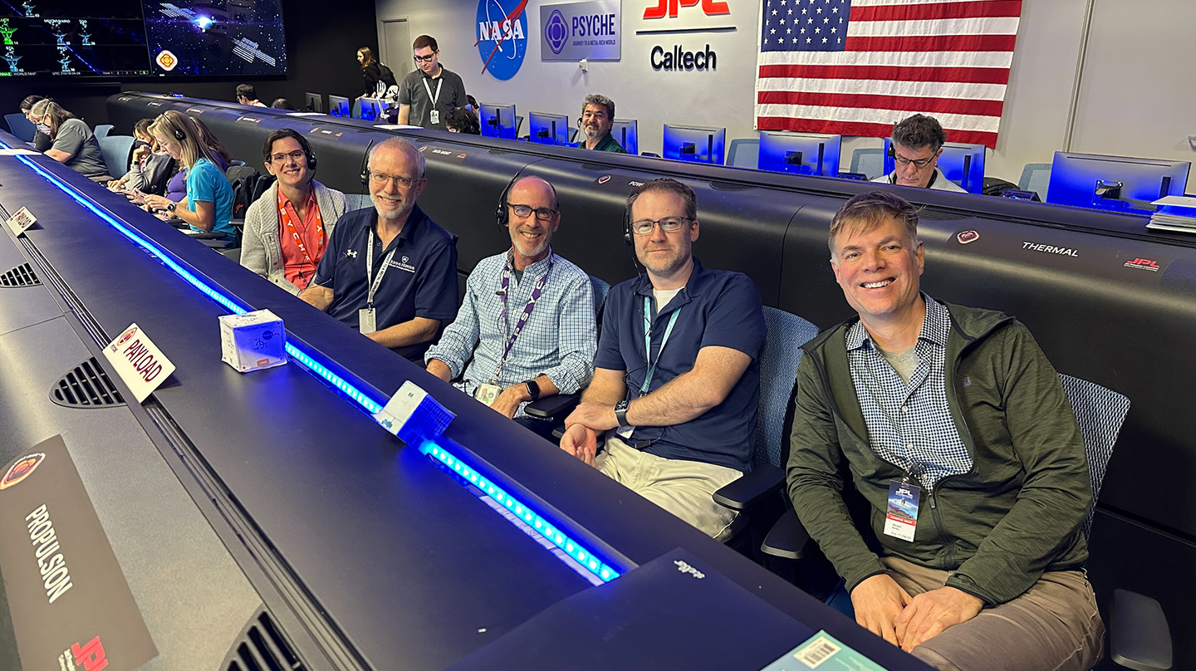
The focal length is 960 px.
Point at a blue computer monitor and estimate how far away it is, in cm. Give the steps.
Position in the image: (1114, 181)
Opposite edges: (1051, 181), (1187, 179)
Size in the image = √((1187 - 1051)² + (181 - 179)²) = 136 px
Real size ≈ 50.7 cm
Distance = focal length · real size / size in the image = 960 · 50.7 / 136 = 357.9 cm
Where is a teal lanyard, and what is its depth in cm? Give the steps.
Position in the image: (649, 342)
Opposite edges: (646, 393), (649, 299)
Size in the image = √((649 - 646)² + (393 - 299)²) = 94 px
Real size ≈ 25.8 cm
Distance = focal length · real size / size in the image = 960 · 25.8 / 94 = 263.5 cm
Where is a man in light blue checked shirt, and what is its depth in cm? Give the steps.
Position in the image: (521, 315)
Opposite edges: (506, 414), (542, 179)
Size in the image = √((542 - 506)² + (414 - 179)²) = 238 px
Real size ≈ 73.4 cm
Distance = focal length · real size / size in the image = 960 · 73.4 / 238 = 296.1 cm
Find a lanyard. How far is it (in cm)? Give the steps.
Position in the image: (523, 315)
Opposite edges: (494, 378), (551, 249)
Size in the image = √((551 - 494)² + (378 - 249)²) = 141 px
Real size ≈ 43.1 cm
Distance = focal length · real size / size in the image = 960 · 43.1 / 141 = 293.4 cm
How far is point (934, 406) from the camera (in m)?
2.054
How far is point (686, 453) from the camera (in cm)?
252.9
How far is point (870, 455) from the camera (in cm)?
212.1
